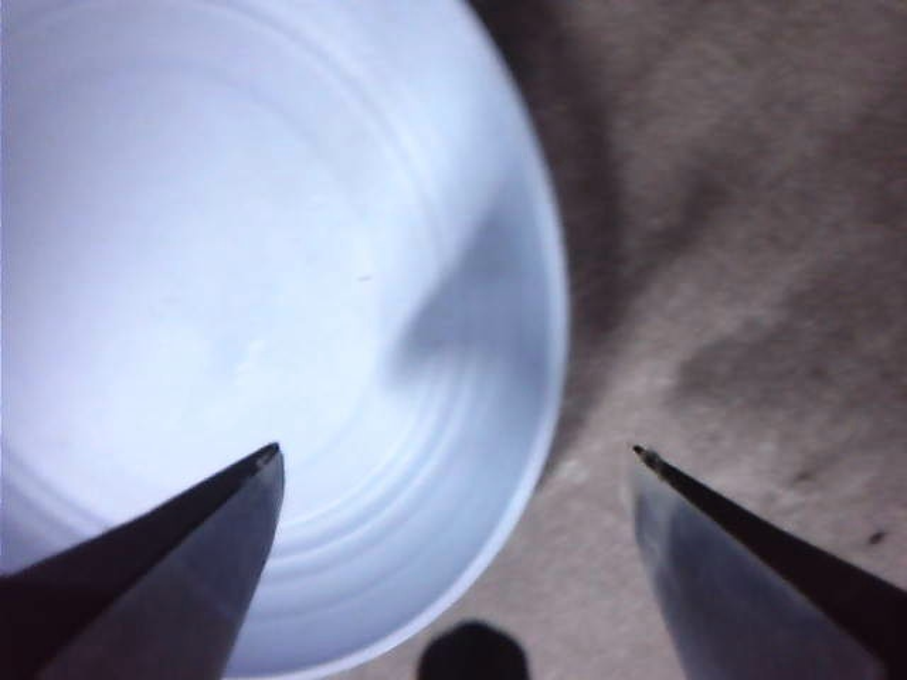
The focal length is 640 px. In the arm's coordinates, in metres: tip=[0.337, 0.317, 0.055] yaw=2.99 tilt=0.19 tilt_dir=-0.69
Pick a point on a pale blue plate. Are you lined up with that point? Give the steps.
Pale blue plate: pixel (213, 285)
Spot straight below the gripper: (486, 436)
Gap right in the picture ≈ -0.069 m
Gap up in the picture ≈ 0.031 m
Picture right, in the arm's axes = (cos(yaw), sin(yaw)) = (cos(2.99), sin(2.99)) = (-0.989, 0.151)
Picture up, in the arm's axes = (-sin(yaw), cos(yaw)) = (-0.151, -0.989)
Move = gap right · picture right + gap up · picture up = -0.069 · (-0.989, 0.151) + 0.031 · (-0.151, -0.989) = (0.064, -0.041) m
Target = tip + move = (0.337, 0.317) + (0.064, -0.041) = (0.401, 0.276) m
Distance to move = √(0.064² + (-0.041)²) = 0.076 m
Lined up (within 0.02 m)? 0.076 ≥ 0.02, so no
